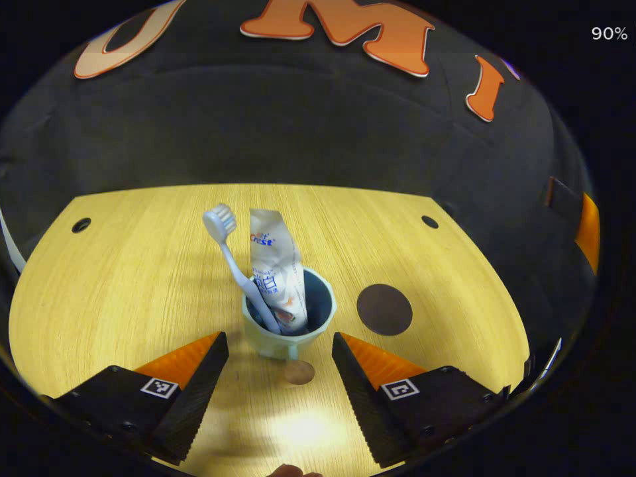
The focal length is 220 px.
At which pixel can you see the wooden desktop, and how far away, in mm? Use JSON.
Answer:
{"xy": [137, 277], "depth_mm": 239}

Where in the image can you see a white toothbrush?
(232, 262)

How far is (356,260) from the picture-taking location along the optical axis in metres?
0.381

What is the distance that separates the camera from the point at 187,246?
0.317 m

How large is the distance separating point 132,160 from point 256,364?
525 millimetres

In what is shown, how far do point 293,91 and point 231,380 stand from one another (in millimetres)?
532

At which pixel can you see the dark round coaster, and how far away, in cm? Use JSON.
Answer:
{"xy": [385, 309], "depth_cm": 30.8}

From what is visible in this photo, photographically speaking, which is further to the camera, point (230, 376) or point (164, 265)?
point (164, 265)

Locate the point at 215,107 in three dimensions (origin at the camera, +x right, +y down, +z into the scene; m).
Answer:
(-0.181, -0.291, 0.299)

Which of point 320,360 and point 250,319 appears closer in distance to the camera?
point 250,319

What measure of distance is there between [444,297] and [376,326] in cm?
18.3

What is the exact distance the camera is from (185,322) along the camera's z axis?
0.215 meters

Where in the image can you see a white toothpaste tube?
(275,265)

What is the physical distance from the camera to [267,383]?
0.189 meters

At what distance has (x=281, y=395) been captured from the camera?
0.179 meters

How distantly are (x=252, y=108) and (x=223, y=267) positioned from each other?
0.343 meters

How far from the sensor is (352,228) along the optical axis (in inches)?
17.63

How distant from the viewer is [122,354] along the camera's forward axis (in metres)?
0.140

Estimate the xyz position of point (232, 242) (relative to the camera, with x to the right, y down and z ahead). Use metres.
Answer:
(-0.149, 0.008, 0.348)

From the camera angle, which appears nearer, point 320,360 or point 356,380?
point 356,380

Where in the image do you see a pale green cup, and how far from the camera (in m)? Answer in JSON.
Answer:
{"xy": [273, 343], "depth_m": 0.164}

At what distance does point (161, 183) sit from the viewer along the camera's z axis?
391mm
